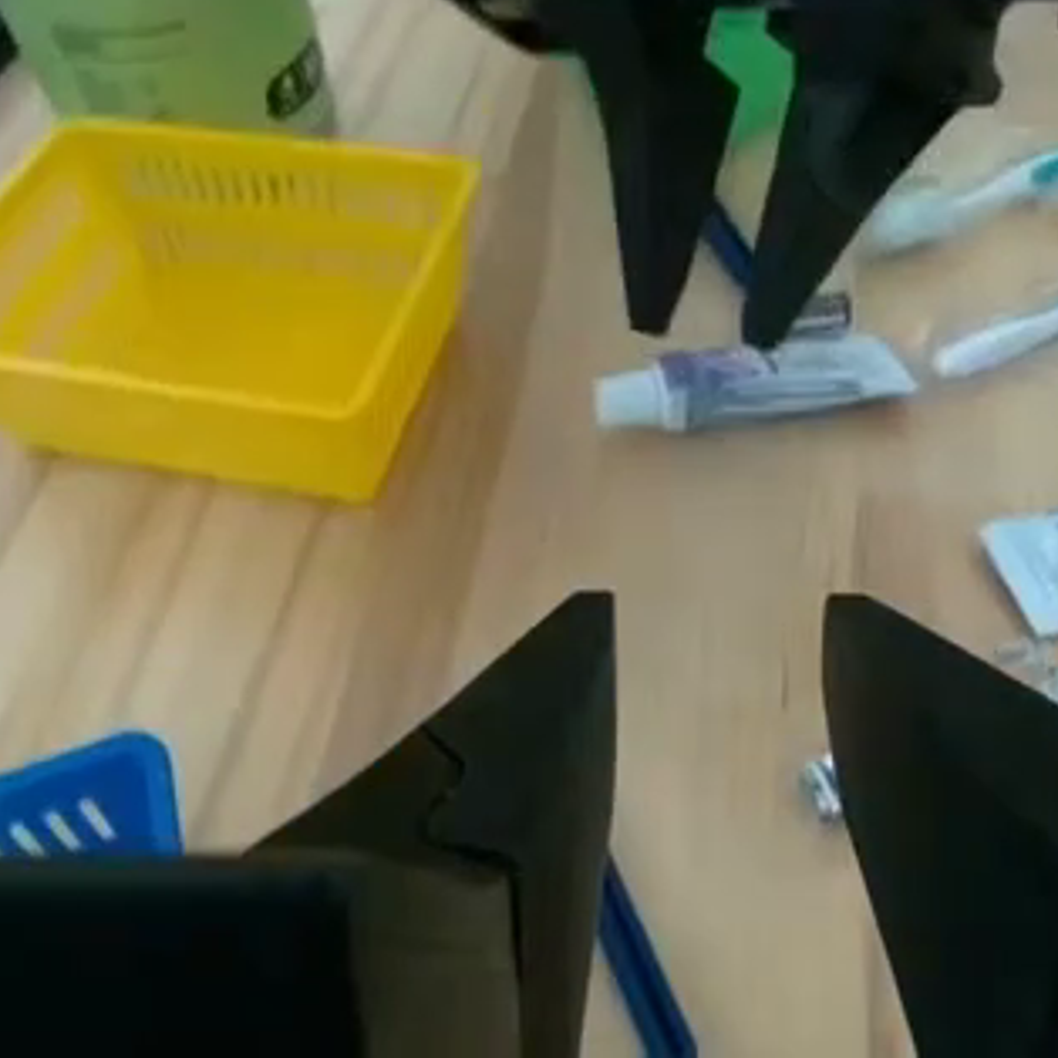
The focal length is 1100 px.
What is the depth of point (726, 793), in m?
0.273
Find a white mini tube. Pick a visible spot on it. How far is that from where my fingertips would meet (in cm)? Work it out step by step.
Where the fingertips would meet: pixel (726, 652), depth ≈ 11.0 cm
White mini tube: pixel (702, 389), depth ≈ 33.4 cm
Ahead = object depth - fingertip depth = 33.4 - 11.0 = 22.4 cm
Right of the fingertips ≈ 1.3 cm
Down from the fingertips ≈ -4.1 cm
Distance = sqrt(ahead^2 + right^2 + down^2) = sqrt(22.4^2 + 1.3^2 + (-4.1)^2) = 22.8 cm
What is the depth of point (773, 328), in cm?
23.4
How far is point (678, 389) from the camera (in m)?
0.332
